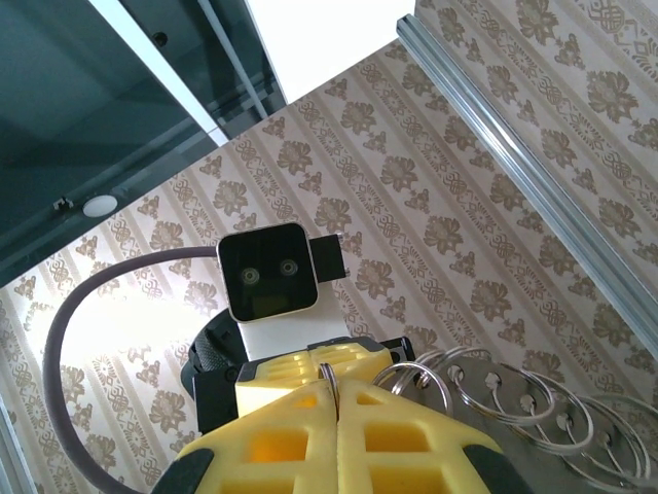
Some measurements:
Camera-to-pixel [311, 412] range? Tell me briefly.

Maybe 75 mm.

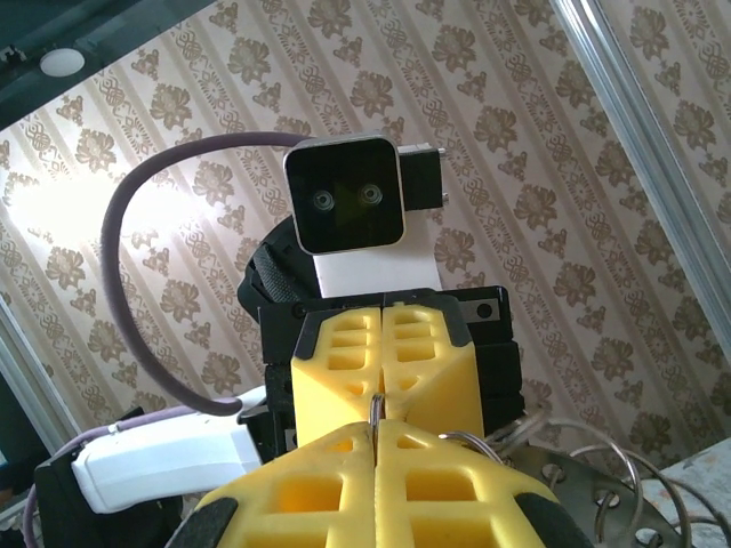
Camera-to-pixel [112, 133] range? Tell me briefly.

Maybe 694 mm.

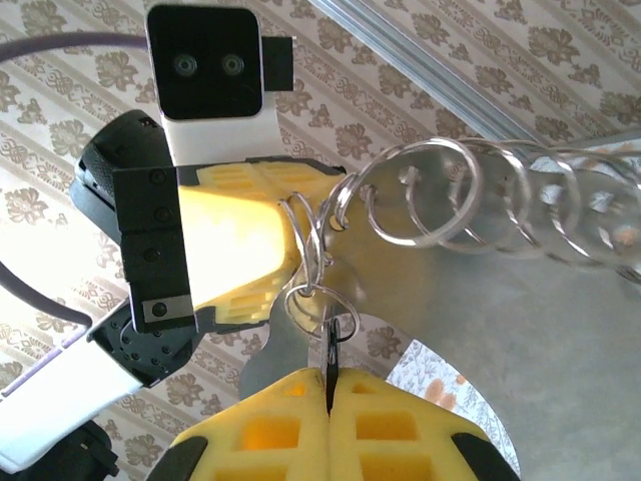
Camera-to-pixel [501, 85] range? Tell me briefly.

Maybe 649 mm.

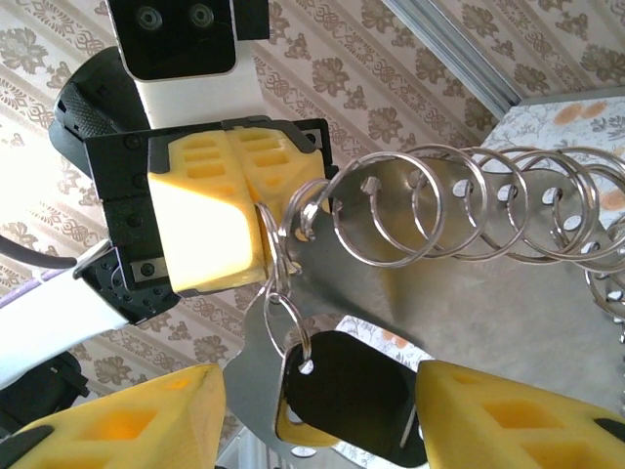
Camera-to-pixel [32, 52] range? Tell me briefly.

Maybe 598 mm.

